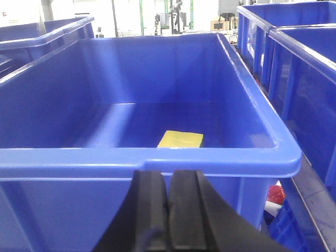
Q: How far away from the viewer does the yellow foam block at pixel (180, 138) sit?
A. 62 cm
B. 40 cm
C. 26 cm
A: B. 40 cm
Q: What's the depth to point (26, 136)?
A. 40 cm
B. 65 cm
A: A. 40 cm
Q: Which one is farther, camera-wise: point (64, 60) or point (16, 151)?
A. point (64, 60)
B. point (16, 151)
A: A. point (64, 60)
